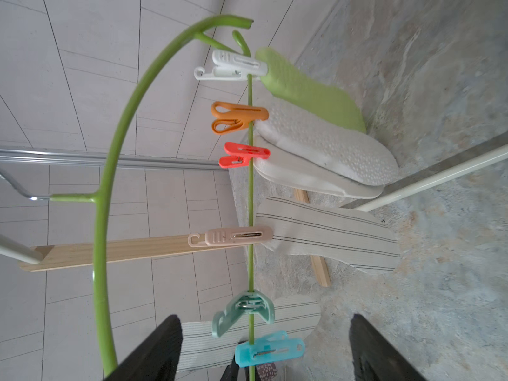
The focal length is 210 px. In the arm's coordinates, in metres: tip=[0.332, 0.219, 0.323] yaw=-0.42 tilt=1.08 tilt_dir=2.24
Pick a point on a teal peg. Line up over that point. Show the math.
Teal peg: pixel (243, 310)
Where the gripper would land: (487, 243)
Gap right in the image ~ -0.066 m
Gap up in the image ~ -0.031 m
Image right, in the arm's axes = (cos(yaw), sin(yaw)) = (cos(-0.42), sin(-0.42)) = (0.913, -0.408)
Image up, in the arm's axes = (-sin(yaw), cos(yaw)) = (0.408, 0.913)
Move = gap right * image right + gap up * image up = -0.066 * (0.913, -0.408) + (-0.031) * (0.408, 0.913) = (-0.073, -0.001) m
Goal = tip + move = (0.332, 0.219) + (-0.073, -0.001) = (0.259, 0.218) m
Distance to move = sqrt((-0.073)**2 + (-0.001)**2) = 0.073 m
Lined up before the move (within 0.02 m)? 0.073 >= 0.02, so no
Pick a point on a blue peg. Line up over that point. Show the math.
Blue peg: pixel (269, 349)
Where the gripper would land: (487, 243)
Gap right in the image ~ -0.062 m
Gap up in the image ~ -0.063 m
Image right, in the arm's axes = (cos(yaw), sin(yaw)) = (cos(-0.42), sin(-0.42)) = (0.913, -0.408)
Image up, in the arm's axes = (-sin(yaw), cos(yaw)) = (0.408, 0.913)
Move = gap right * image right + gap up * image up = -0.062 * (0.913, -0.408) + (-0.063) * (0.408, 0.913) = (-0.082, -0.032) m
Goal = tip + move = (0.332, 0.219) + (-0.082, -0.032) = (0.250, 0.187) m
Distance to move = sqrt((-0.082)**2 + (-0.032)**2) = 0.088 m
Lined up before the move (within 0.02 m)? 0.088 >= 0.02, so no
